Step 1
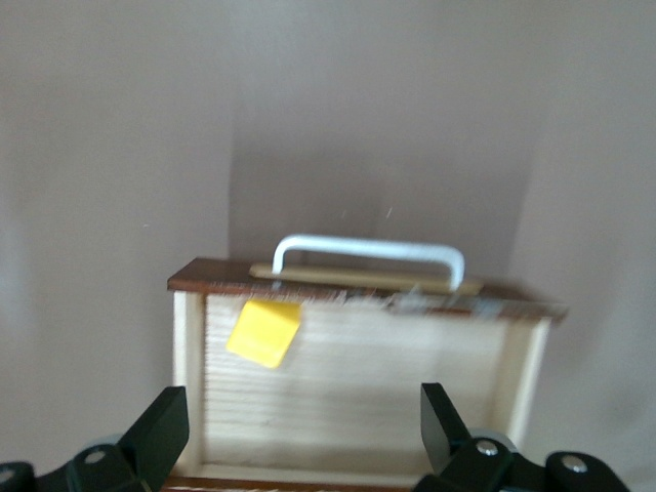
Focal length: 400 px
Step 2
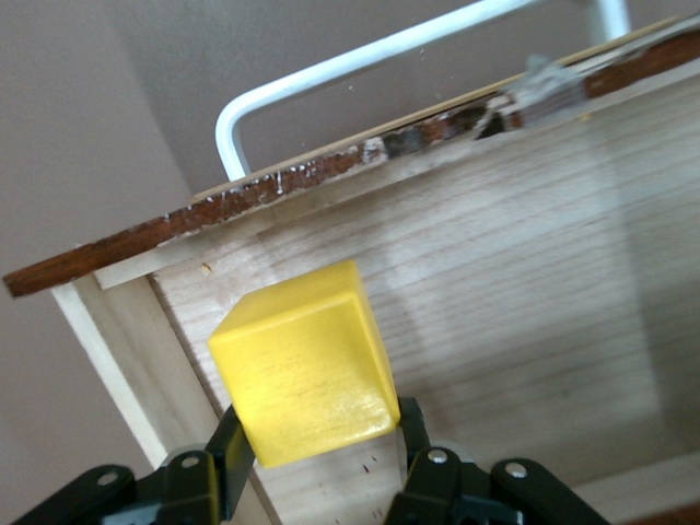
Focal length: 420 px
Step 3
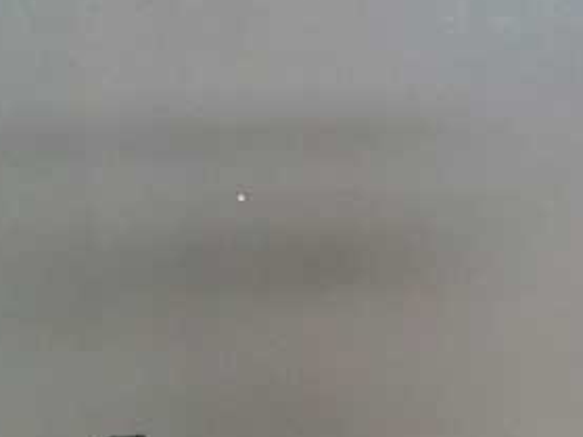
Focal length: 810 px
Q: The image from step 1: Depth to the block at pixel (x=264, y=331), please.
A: approx. 33.9 centimeters
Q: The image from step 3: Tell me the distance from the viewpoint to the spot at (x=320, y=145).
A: approx. 57.7 centimeters
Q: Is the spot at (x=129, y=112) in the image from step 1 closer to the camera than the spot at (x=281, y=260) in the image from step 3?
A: yes
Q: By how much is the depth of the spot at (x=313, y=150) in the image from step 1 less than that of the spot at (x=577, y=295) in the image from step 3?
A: 11.6 centimeters
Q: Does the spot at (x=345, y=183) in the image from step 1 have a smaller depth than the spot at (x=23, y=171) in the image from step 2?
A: no
